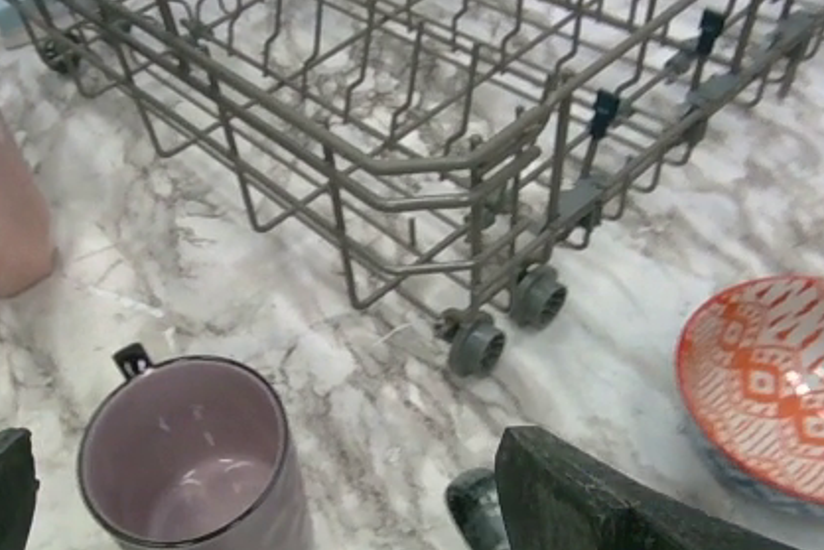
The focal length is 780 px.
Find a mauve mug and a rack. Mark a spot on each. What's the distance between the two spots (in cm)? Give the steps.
Mauve mug: at (190, 476), depth ~ 39.3 cm
Rack: at (436, 68), depth ~ 59.1 cm
Offset in the image plane ~ 32.1 cm
Depth offset = 59.1 - 39.3 = 19.8 cm
Total distance = sqrt(offset in the image plane**2 + depth offset**2) = sqrt(32.1**2 + 19.8**2) = 37.7 cm
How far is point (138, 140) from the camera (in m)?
0.594
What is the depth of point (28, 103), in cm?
65.2
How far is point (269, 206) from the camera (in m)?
0.527
